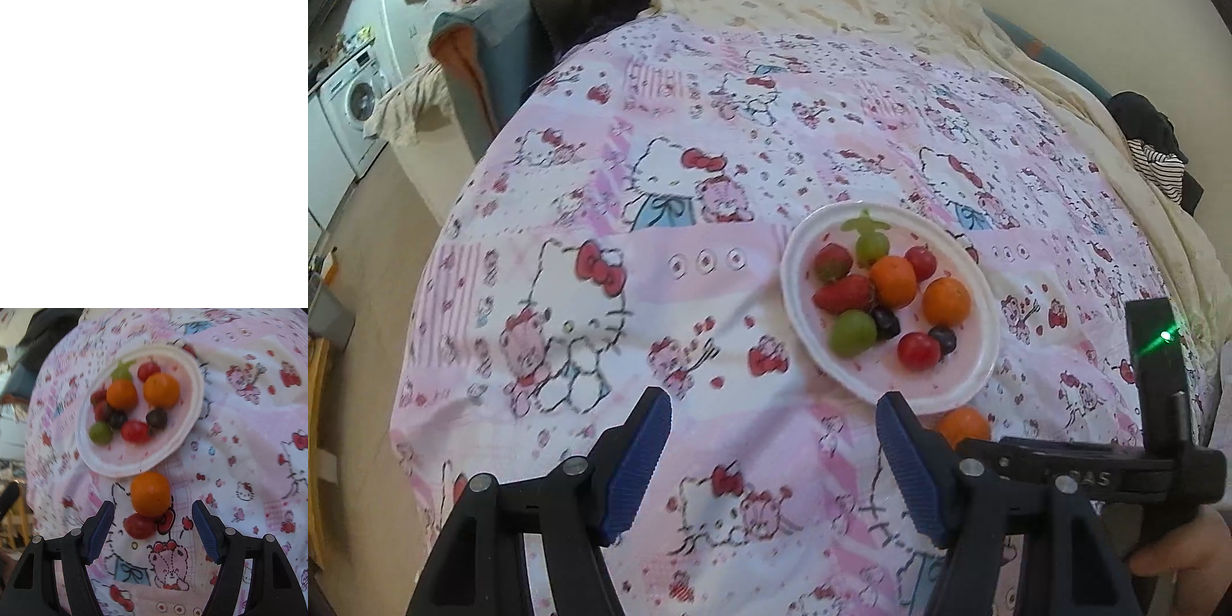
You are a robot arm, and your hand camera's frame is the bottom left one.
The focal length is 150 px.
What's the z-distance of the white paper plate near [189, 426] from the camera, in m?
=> Depth: 0.128 m.
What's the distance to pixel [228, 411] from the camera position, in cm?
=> Looks like 11.9 cm.
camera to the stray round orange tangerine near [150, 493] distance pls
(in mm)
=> Approximately 125 mm.
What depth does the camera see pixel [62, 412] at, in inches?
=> 10.1 in.
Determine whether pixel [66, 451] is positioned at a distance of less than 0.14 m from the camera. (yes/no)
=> No.
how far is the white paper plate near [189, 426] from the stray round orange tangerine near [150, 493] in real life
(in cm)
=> Close to 7.0 cm.
